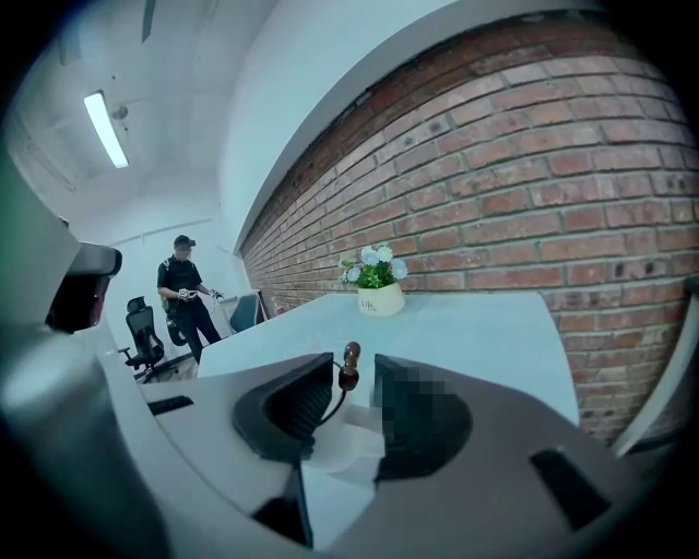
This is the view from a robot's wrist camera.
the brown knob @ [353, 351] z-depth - 0.11 metres.
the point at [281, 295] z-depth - 1.42 metres.
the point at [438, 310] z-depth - 0.35 metres.
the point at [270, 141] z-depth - 0.61 metres.
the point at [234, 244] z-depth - 1.93 metres.
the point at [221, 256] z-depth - 2.43 metres.
